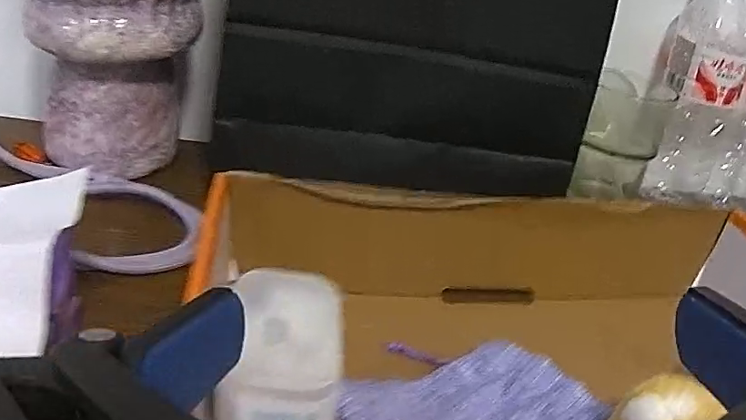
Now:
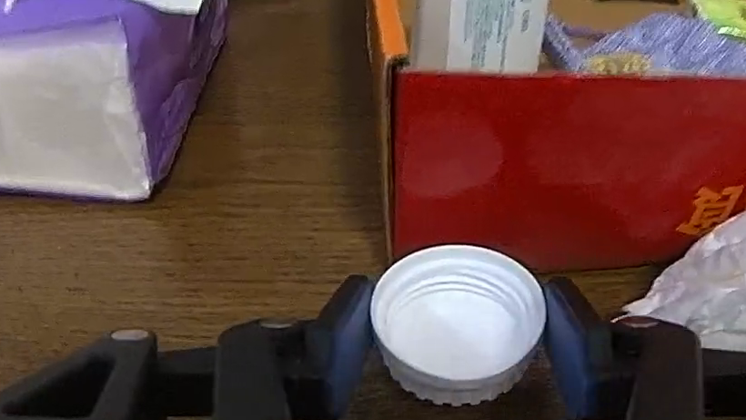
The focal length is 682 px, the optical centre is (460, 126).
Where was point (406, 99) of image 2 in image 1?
out of view
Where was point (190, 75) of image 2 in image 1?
hidden
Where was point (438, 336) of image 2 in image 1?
out of view
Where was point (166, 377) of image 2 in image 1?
on the gripper
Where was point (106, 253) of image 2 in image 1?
out of view
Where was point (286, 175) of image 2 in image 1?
out of view
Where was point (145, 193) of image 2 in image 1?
out of view
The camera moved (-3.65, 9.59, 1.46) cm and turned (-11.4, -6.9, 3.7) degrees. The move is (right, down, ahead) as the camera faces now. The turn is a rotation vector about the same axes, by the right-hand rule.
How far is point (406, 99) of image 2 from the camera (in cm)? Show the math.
Same point in image 1: out of view, so can't triangulate
Depth by eye ≈ 15.6 cm
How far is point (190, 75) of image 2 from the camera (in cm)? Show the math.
Same point in image 1: hidden, so can't triangulate
Depth by eye ≈ 24.4 cm
